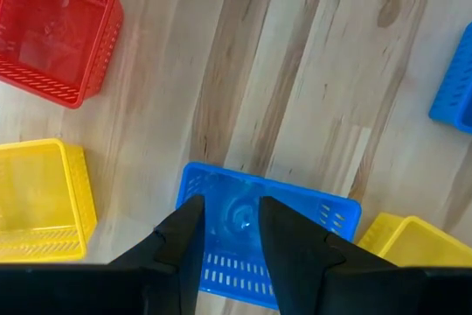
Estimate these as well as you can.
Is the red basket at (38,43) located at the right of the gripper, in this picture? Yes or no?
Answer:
No.
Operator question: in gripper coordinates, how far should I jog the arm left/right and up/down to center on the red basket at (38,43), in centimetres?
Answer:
18.9 cm to the left and 7.0 cm up.
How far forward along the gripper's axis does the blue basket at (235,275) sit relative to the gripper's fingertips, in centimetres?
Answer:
13.6 cm.
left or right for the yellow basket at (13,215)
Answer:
Left.
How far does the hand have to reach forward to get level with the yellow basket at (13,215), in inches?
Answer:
7.2 in.
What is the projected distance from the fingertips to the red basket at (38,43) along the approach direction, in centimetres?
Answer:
21.6 cm.
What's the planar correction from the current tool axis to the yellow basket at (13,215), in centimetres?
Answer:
23.8 cm to the left and 11.5 cm down.
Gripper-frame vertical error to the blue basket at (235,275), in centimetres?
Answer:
15.5 cm down.
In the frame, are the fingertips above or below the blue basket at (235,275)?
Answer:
Above.
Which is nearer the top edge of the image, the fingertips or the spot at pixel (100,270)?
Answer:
The fingertips.
